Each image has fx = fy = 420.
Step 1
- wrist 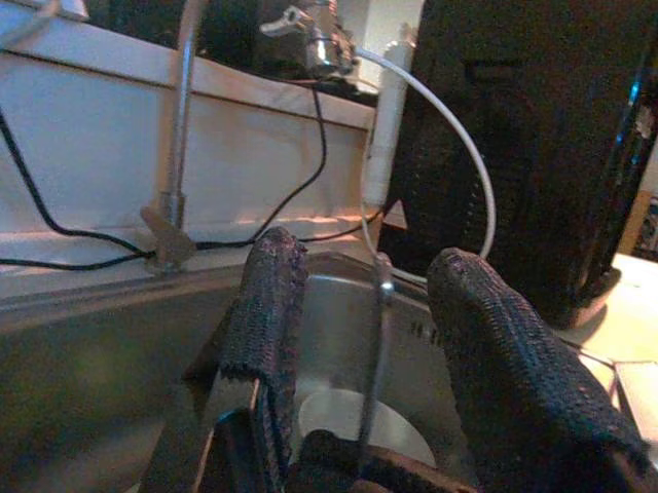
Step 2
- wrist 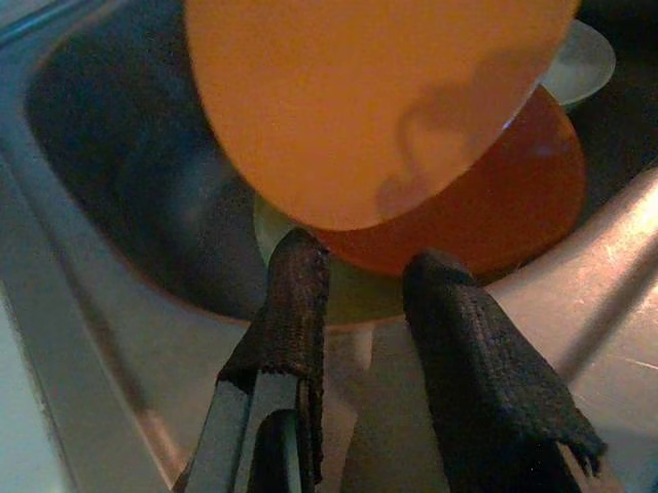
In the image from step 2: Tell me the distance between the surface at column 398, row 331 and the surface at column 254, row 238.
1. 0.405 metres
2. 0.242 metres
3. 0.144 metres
2
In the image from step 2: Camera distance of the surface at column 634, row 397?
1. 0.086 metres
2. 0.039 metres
1
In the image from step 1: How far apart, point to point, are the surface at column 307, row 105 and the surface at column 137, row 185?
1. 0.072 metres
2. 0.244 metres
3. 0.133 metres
2
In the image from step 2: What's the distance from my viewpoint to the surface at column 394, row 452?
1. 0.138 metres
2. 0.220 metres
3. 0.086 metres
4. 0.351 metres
3
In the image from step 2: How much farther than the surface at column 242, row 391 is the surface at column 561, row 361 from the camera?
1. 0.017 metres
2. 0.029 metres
2
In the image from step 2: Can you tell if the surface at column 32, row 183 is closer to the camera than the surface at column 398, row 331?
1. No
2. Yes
1
